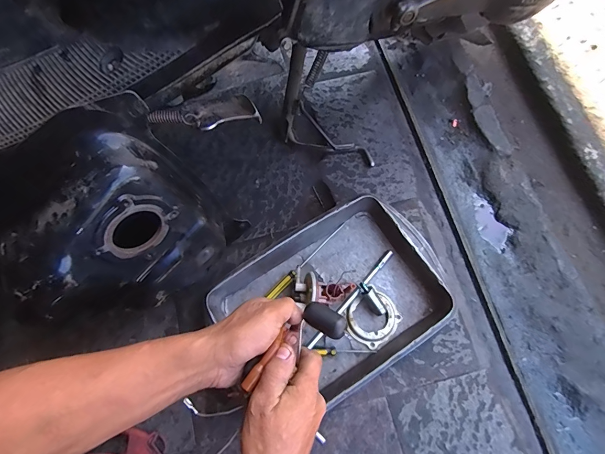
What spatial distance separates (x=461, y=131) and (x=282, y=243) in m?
0.459

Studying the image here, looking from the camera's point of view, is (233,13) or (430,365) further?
(430,365)

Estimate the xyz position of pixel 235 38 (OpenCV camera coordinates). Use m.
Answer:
(-0.064, -0.182, 0.335)

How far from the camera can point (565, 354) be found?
0.589m

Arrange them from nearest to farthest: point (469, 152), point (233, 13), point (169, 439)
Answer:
1. point (233, 13)
2. point (169, 439)
3. point (469, 152)

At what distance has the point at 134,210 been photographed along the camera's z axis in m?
0.382

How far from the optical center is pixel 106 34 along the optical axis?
37.3 centimetres

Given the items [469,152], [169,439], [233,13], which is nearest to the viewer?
[233,13]

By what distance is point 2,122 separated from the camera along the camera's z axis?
0.402m

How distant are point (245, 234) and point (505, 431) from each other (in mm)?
512

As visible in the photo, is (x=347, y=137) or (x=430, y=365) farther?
(x=347, y=137)

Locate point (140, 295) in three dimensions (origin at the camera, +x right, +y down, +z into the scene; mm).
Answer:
(-216, 91, 462)

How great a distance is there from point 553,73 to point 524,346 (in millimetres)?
571

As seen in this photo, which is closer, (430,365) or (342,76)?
(430,365)

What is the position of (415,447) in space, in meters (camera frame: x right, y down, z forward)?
(0.167, 0.327, 0.518)

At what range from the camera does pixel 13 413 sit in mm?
272

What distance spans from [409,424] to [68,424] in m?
0.451

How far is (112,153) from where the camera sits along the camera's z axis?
35.7 cm

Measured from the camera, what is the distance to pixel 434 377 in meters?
0.551

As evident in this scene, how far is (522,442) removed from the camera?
52.3cm

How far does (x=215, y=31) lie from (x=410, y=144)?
0.465m

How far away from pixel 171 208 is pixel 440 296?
17.11 inches

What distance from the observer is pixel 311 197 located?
655 millimetres
